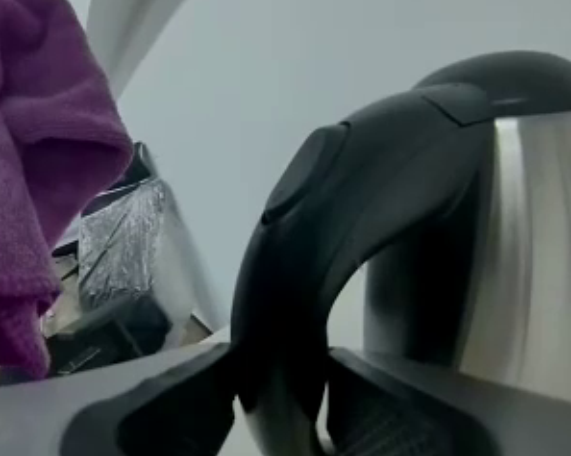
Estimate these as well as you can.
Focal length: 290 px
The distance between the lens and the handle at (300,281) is 9.7 centimetres.
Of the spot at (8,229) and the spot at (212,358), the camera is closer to the spot at (8,229).
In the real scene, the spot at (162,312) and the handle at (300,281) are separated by 94.5 centimetres, point to point.
